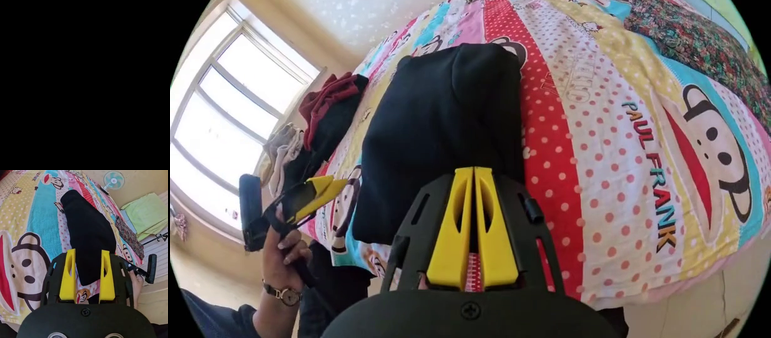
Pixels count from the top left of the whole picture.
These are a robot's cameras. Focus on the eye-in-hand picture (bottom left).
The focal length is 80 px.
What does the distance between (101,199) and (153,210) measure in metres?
1.550

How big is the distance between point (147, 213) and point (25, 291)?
7.347 ft

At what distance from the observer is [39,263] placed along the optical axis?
0.518 feet

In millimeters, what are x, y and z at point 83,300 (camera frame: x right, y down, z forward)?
(-3, 145, 220)

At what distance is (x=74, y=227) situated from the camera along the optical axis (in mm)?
216

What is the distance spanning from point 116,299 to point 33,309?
0.154 metres

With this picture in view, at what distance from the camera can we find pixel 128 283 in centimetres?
7.0

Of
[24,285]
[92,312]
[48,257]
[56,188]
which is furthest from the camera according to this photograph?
[56,188]

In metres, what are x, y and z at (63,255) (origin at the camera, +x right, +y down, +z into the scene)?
(-0.028, 0.003, 0.105)

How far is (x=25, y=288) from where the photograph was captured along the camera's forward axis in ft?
0.395

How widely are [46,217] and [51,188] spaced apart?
0.241 meters

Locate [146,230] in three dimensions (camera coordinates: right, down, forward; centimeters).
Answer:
(144.5, -55.3, 138.4)

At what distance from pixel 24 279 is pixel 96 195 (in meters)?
0.902

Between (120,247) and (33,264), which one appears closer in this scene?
(33,264)

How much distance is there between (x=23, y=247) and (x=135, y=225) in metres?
2.048

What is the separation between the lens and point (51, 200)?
26.8 cm

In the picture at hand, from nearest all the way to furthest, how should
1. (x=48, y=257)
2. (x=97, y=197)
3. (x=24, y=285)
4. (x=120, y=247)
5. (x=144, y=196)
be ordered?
(x=24, y=285)
(x=48, y=257)
(x=120, y=247)
(x=97, y=197)
(x=144, y=196)

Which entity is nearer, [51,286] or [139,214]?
[51,286]

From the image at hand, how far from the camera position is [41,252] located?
0.171m

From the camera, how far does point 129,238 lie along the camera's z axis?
66.2cm

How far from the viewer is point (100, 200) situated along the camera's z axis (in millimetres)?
667

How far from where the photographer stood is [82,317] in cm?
4.4
